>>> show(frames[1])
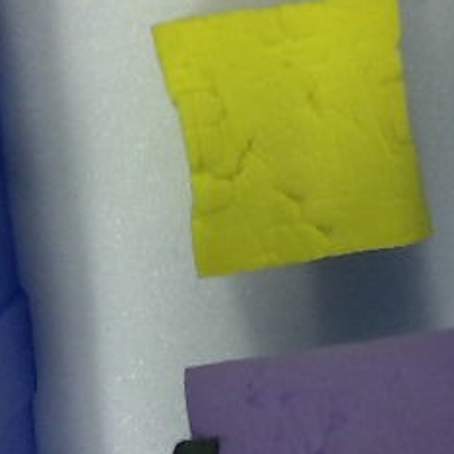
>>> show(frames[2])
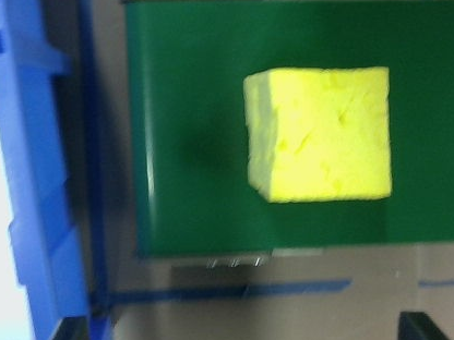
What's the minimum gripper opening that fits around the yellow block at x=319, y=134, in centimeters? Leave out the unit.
7
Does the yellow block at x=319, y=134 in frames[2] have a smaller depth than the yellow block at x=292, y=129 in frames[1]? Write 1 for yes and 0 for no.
0
